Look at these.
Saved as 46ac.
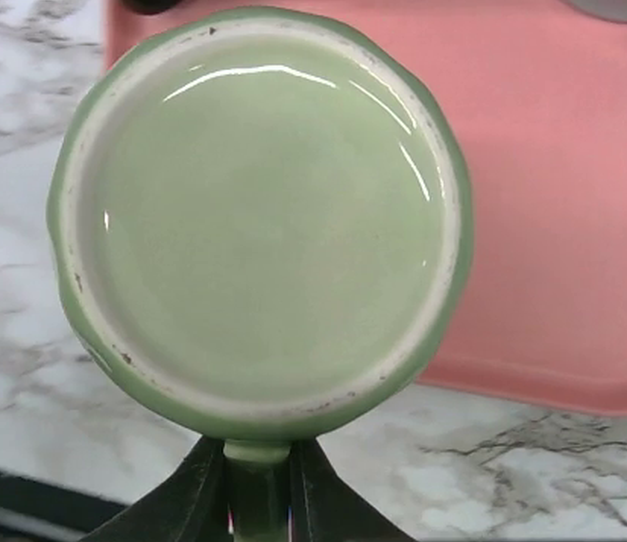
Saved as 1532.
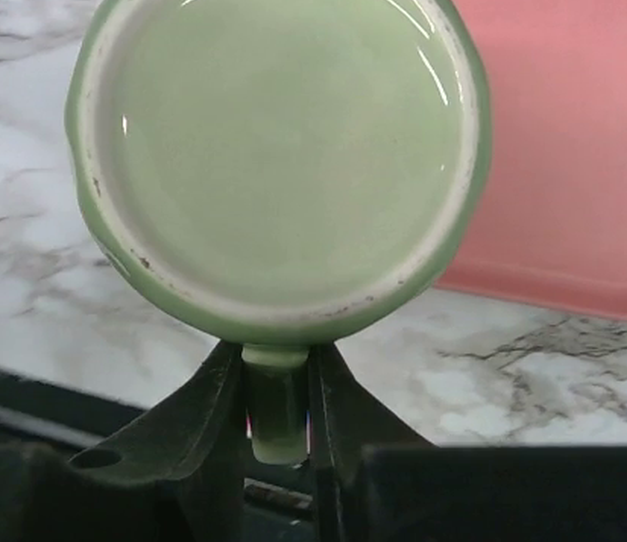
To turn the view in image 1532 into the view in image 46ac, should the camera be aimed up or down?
Up
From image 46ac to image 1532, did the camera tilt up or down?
Down
